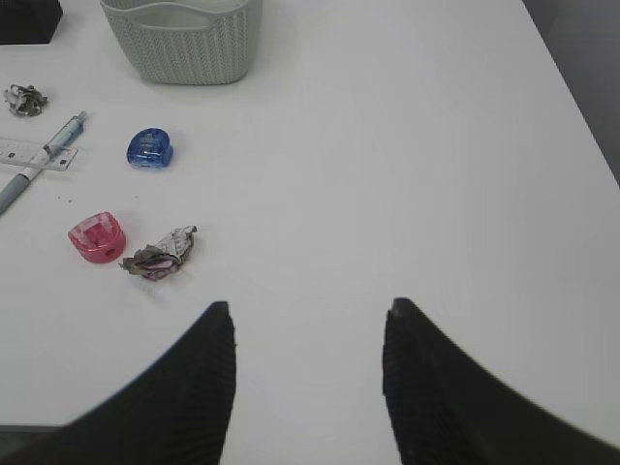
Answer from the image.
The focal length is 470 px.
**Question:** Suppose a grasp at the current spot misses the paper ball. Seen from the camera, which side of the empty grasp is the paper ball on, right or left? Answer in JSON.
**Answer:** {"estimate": "left"}

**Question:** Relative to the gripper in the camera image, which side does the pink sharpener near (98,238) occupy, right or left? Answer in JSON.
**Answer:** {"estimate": "left"}

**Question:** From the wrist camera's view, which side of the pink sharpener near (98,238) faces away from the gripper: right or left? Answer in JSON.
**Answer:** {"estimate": "left"}

